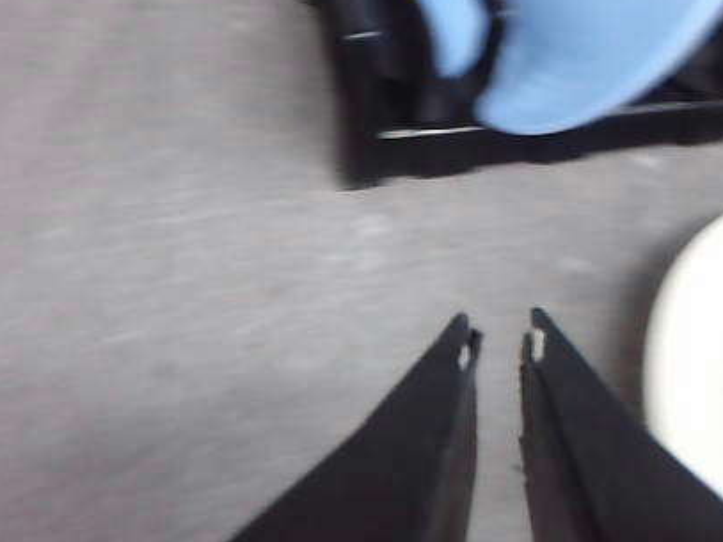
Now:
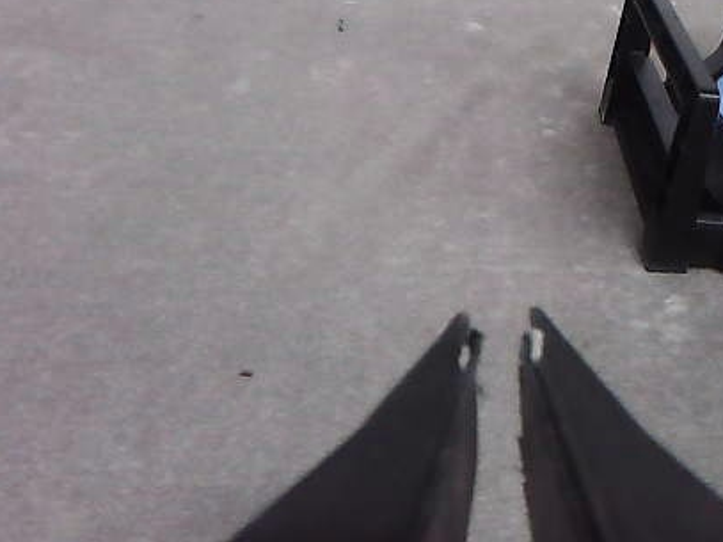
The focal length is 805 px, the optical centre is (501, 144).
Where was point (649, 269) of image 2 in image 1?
[344, 188]
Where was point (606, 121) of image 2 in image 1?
[306, 1]
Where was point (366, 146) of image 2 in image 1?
[13, 80]
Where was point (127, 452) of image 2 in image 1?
out of view
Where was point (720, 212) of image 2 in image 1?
[406, 126]
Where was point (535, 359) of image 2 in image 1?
on the gripper
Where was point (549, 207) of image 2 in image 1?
[238, 128]
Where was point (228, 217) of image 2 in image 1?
out of view
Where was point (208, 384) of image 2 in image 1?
out of view
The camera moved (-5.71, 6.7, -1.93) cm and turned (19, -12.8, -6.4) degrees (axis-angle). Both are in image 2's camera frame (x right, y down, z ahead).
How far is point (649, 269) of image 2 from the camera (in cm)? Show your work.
In image 1: (344, 188)
Lens distortion: small
With the camera's turn undone = (344, 188) rotated by (-19, 12.8, 6.4) degrees = (503, 459)
Shift in y = 459 − 269 = 190 px
Pixels from centre = 459 − 144 = 315 px
Depth = (focal length × move down − pixels from centre × move ahead) / shift = (805 × 6.7 − 315 × (-1.93)) / 190 = (5393.5 − (-607.95)) / 190 = 6001.45 / 190 = 31.6 cm
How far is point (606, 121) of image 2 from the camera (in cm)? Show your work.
In image 1: (306, 1)
Lens distortion: small
With the camera's turn undone = (306, 1) rotated by (-19, 12.8, 6.4) degrees = (493, 261)
Shift in y = 261 − 121 = 140 px
Pixels from centre = 261 − 144 = 117 px
Depth = (focal length × move down − pixels from centre × move ahead) / shift = (805 × 6.7 − 117 × (-1.93)) / 140 = (5393.5 − (-225.81)) / 140 = 5619.31 / 140 = 40.1 cm
